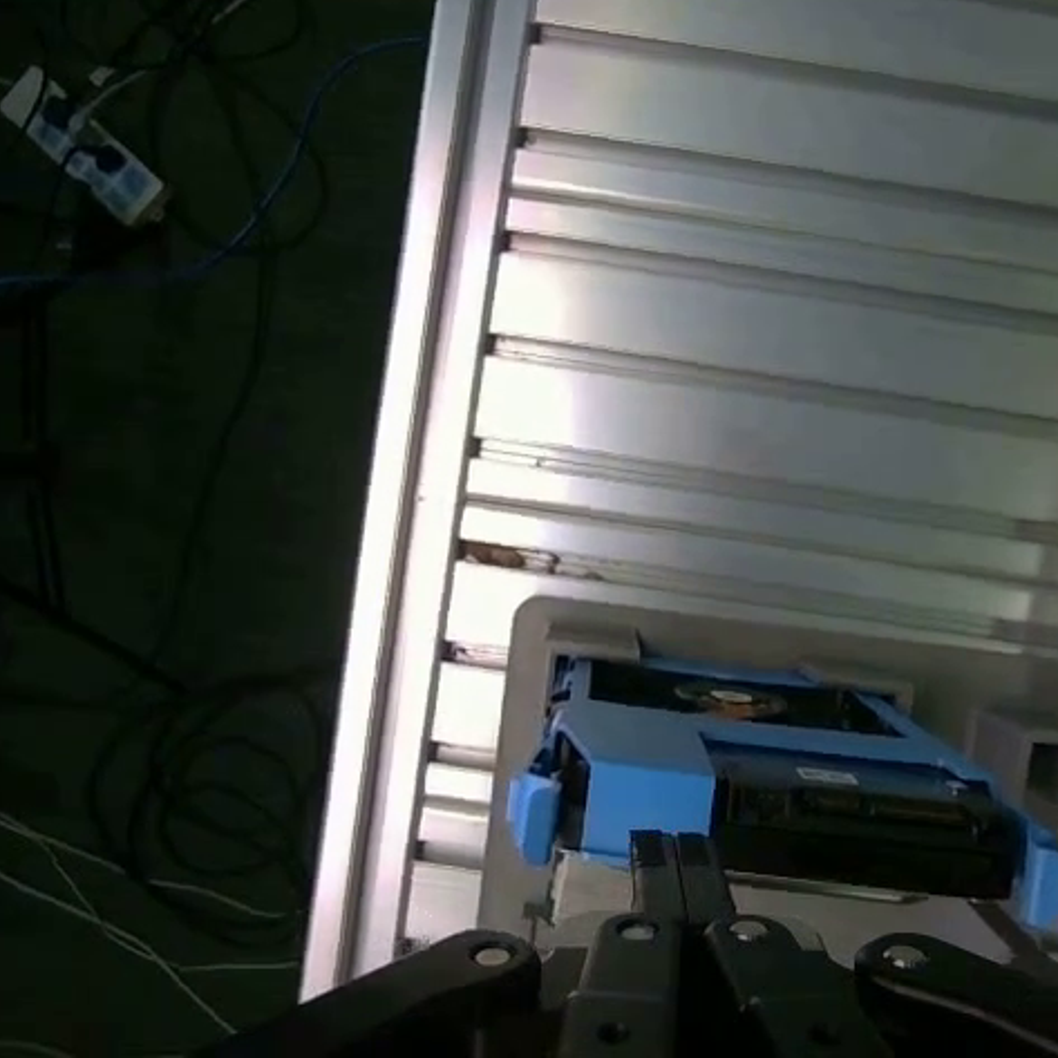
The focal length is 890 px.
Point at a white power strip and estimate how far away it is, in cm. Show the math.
Pixel: (95, 157)
Opposite edges: (13, 84), (158, 218)
Size in pixels = sqrt((158 - 13)^2 + (218 - 84)^2) = 197 px
Actual size ≈ 24.5 cm
Depth = focal length * actual size / size in pixels = 890 * 24.5 / 197 = 110.7 cm
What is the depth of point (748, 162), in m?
0.337
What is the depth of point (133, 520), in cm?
116.7
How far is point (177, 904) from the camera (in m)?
1.202
